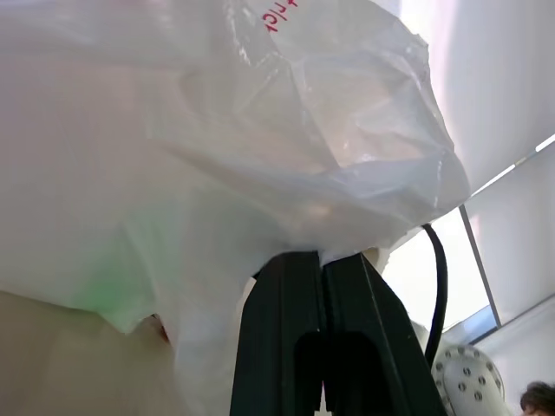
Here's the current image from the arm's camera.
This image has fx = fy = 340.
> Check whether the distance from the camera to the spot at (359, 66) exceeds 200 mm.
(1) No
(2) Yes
1
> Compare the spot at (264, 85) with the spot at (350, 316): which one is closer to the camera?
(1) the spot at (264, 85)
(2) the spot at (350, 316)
2
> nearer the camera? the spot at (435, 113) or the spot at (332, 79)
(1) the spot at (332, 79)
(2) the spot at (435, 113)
1
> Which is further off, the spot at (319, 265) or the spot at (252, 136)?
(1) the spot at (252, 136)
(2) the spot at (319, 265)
1
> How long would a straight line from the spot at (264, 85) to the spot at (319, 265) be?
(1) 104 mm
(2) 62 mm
2
